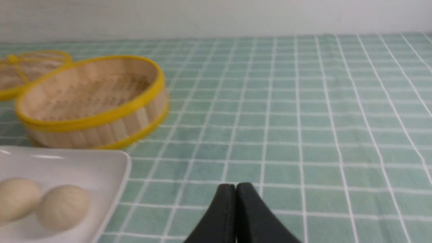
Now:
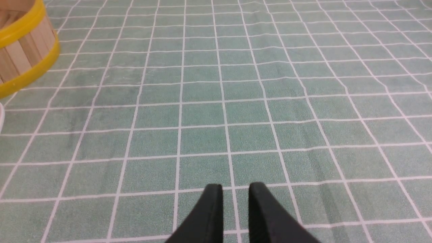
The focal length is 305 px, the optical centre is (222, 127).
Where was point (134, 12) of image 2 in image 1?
[228, 76]
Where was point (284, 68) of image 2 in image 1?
[362, 135]
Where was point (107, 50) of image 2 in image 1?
[205, 109]
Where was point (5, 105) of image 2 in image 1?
[129, 153]
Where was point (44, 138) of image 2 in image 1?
[154, 184]
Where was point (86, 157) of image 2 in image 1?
[187, 203]
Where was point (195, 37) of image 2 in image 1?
[279, 101]
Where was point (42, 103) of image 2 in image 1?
[154, 154]
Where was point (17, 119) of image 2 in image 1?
[135, 166]
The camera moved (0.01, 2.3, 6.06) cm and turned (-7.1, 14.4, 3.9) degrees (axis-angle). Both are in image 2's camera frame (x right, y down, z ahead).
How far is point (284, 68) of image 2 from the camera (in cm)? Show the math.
Match in image 1: (362, 135)
Lens distortion: small
Corrected for the turn = (362, 135) rotated by (7.1, -14.4, -3.9) degrees = (277, 91)
Disparity in y = 91 - 68 = 23 px
Pixels from centre = 91 - 127 = -36 px
Depth = (focal length * move down - pixels from centre * move ahead) / disparity = (305 * 2.3 - (-36) * 6.06) / 23 = (701.5 - (-218.16)) / 23 = 919.66 / 23 = 40.0 cm
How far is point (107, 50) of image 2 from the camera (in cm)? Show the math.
Match in image 1: (205, 109)
Lens distortion: small
Corrected for the turn = (205, 109) rotated by (7.1, -14.4, -3.9) degrees = (122, 73)
Disparity in y = 73 - 50 = 23 px
Pixels from centre = 73 - 127 = -54 px
Depth = (focal length * move down - pixels from centre * move ahead) / disparity = (305 * 2.3 - (-54) * 6.06) / 23 = (701.5 - (-327.24)) / 23 = 1028.74 / 23 = 44.7 cm
